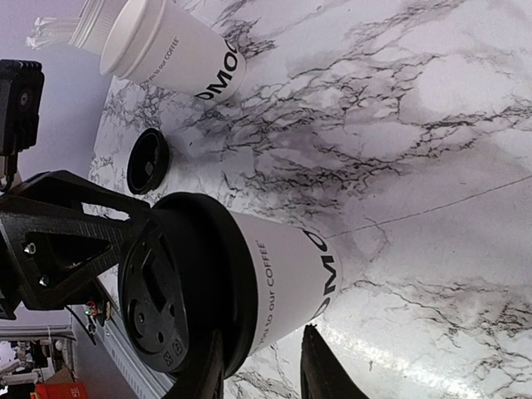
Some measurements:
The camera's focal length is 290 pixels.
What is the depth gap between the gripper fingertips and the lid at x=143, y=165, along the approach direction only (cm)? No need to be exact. 30
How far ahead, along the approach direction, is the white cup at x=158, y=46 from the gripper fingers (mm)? 165
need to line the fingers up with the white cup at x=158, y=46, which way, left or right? left
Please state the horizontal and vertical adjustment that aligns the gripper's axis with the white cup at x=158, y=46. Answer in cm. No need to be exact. 8 left; 11 up
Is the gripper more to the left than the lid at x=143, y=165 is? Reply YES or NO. NO
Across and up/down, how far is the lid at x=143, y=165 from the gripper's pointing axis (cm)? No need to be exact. 16 left; 4 down
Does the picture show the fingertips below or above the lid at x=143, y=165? below
